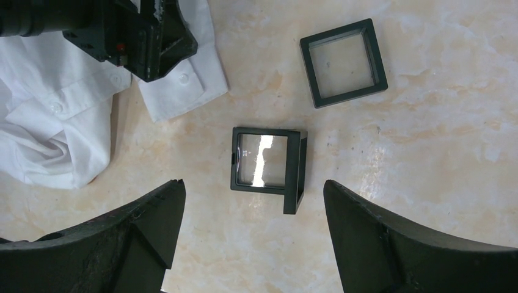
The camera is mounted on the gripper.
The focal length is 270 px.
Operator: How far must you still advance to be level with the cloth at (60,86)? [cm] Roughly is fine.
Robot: Approximately 13 centimetres.
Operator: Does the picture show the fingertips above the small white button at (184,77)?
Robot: No.
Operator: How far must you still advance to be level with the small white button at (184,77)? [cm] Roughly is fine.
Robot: Approximately 17 centimetres.
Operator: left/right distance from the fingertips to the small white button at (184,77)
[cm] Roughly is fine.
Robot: I'd say 8 centimetres left.
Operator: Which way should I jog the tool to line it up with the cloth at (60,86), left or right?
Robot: The answer is left.
